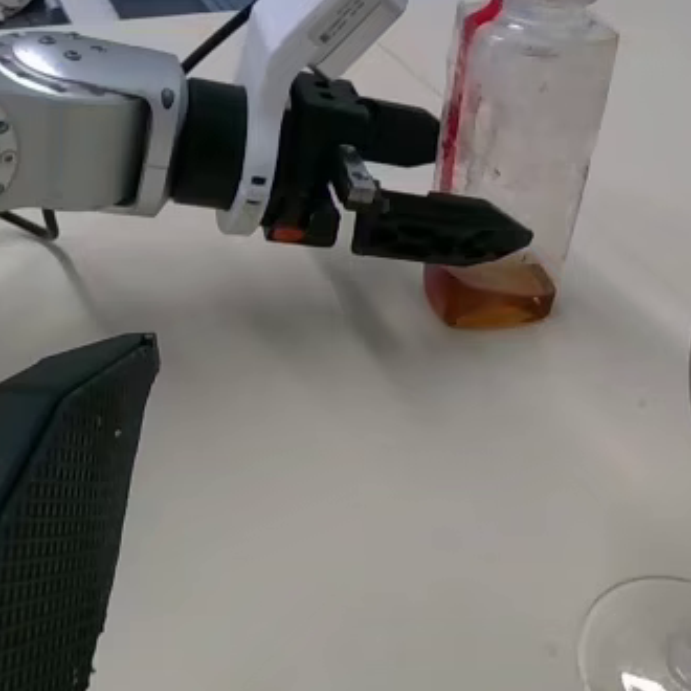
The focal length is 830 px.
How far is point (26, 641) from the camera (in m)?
0.07
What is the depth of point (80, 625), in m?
0.07
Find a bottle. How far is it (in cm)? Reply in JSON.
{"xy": [535, 55], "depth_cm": 29.9}
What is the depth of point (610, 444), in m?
0.32
